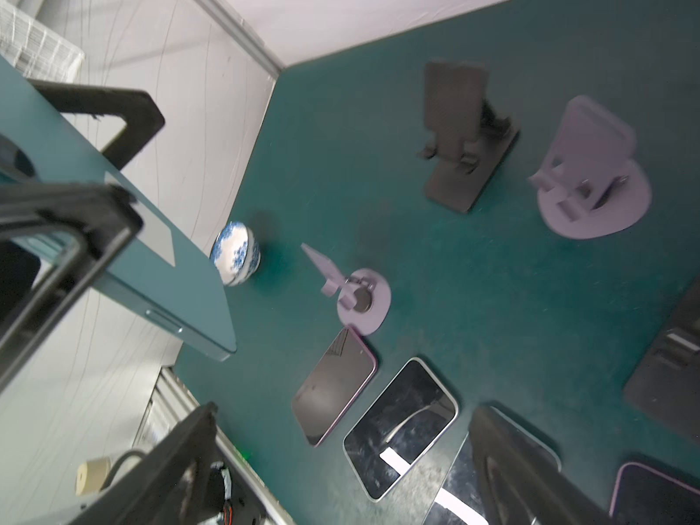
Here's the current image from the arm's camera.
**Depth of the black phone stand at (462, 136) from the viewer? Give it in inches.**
Maybe 12.1 inches.

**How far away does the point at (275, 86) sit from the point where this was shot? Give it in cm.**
Approximately 72.1 centimetres.

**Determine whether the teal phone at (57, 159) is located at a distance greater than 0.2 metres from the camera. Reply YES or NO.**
NO

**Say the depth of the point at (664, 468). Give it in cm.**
Maybe 23.1 centimetres.

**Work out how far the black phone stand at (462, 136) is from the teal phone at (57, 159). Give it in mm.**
Estimated: 315 millimetres.

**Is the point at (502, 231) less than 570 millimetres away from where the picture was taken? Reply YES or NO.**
YES

